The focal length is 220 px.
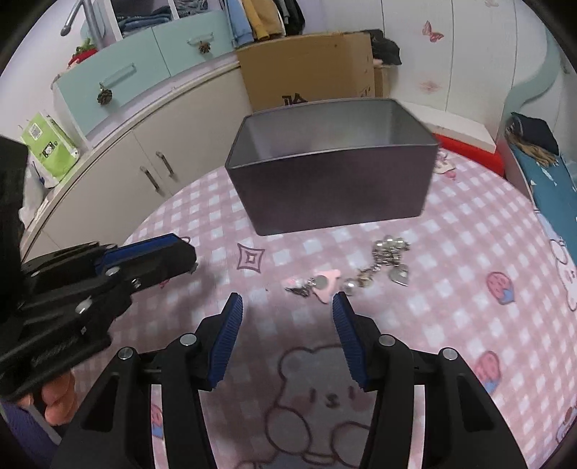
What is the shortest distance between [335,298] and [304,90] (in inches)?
30.55

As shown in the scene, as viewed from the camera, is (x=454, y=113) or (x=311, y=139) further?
(x=454, y=113)

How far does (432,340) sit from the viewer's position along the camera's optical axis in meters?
0.107

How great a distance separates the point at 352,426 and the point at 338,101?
24.5 centimetres

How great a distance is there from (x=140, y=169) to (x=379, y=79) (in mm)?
1048

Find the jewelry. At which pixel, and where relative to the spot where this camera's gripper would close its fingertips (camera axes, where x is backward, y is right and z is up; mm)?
[348, 283], offset (-13, 38, 9)

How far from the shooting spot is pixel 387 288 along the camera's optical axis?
0.441 feet

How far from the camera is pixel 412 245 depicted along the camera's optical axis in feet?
0.488

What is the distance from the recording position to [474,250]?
132 millimetres

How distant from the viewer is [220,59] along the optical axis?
26.95 inches

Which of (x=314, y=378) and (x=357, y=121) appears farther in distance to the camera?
(x=357, y=121)

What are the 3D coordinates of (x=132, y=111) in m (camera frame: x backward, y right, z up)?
(-0.510, -0.521, 0.432)

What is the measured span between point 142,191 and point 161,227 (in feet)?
1.611

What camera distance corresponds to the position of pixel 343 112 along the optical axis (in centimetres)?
18.0

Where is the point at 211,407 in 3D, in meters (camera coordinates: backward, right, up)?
(-0.107, -0.050, -0.106)

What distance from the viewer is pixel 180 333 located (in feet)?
0.466

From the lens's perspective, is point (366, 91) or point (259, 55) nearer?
point (259, 55)

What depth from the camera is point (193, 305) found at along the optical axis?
15.5cm
